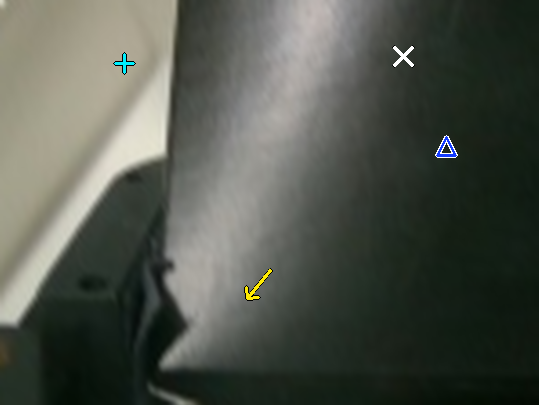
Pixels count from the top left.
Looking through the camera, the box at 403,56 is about 75mm away.
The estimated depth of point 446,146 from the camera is 71mm.
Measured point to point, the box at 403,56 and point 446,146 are 10mm apart.
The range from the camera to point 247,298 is 70mm.
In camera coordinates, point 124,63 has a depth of 296mm.
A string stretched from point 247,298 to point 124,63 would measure 240mm.
